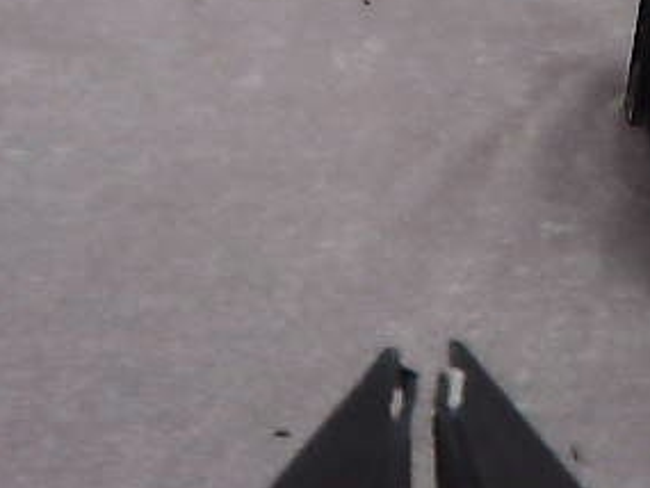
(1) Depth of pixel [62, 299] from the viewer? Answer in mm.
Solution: 313 mm
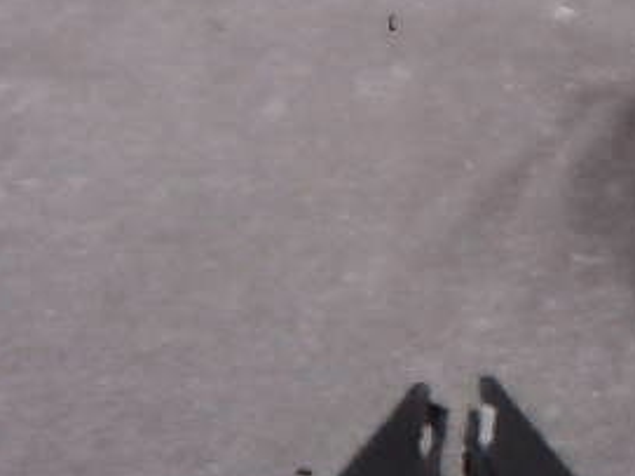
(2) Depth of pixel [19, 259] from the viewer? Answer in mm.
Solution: 344 mm
